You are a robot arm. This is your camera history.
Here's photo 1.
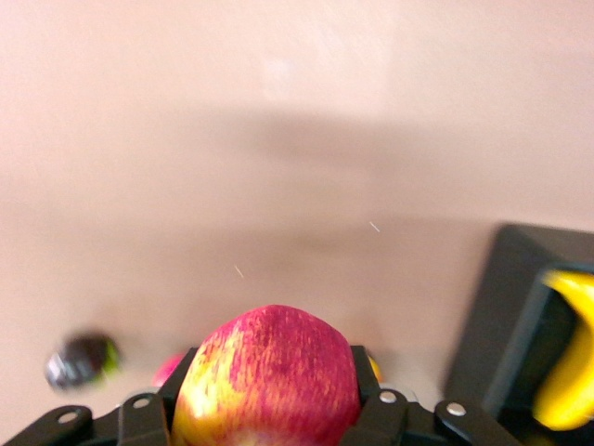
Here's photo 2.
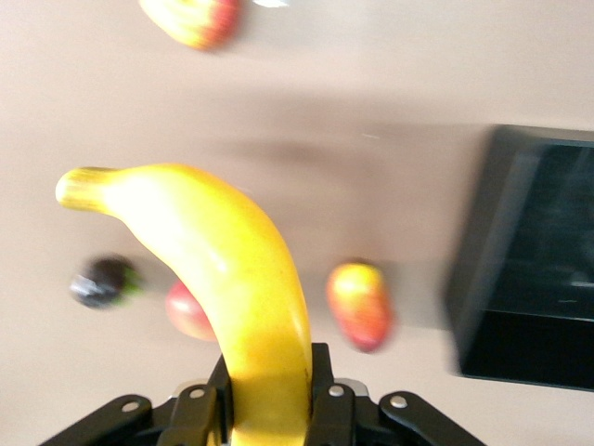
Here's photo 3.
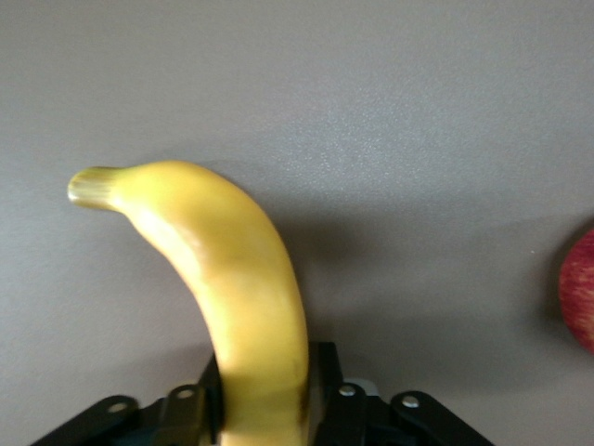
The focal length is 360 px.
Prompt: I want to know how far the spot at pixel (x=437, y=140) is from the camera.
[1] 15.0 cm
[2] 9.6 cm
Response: [1]

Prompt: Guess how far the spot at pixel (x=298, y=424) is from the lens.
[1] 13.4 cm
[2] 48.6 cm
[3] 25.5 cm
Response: [1]

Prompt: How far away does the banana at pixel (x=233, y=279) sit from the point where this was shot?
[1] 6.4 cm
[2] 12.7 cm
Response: [2]

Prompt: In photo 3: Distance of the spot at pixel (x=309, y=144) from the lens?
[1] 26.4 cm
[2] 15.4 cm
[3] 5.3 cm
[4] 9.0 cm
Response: [2]

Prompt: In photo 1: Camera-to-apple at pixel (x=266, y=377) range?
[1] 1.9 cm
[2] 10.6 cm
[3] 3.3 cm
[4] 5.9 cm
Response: [2]

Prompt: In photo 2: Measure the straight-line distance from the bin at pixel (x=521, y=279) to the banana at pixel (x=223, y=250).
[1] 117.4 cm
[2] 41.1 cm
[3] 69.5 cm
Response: [2]

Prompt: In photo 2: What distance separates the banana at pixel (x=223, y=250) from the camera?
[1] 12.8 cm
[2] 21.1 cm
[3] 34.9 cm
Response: [1]

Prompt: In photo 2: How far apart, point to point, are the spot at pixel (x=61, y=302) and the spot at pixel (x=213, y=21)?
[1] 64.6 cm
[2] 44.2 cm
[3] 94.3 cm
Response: [2]

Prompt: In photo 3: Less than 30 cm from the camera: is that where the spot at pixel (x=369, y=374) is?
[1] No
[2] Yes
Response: [2]

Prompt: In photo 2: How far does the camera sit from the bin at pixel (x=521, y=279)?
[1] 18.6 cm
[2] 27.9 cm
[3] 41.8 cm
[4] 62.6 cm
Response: [3]

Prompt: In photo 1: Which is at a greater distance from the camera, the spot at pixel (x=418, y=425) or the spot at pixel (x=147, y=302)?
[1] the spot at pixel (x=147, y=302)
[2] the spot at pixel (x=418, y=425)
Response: [1]

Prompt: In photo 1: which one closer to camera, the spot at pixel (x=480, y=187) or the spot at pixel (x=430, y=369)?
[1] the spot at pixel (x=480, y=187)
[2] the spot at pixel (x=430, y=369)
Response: [1]

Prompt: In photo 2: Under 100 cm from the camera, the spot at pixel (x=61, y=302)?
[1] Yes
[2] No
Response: [1]

